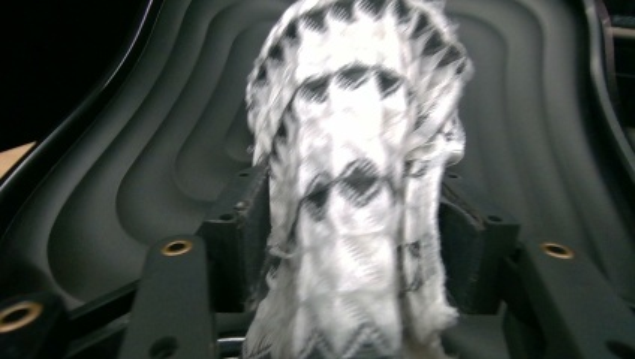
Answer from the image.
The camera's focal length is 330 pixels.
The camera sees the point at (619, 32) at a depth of 0.927 meters.
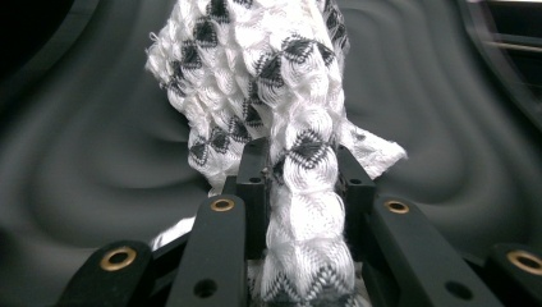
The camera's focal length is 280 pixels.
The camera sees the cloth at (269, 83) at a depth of 0.087 meters.
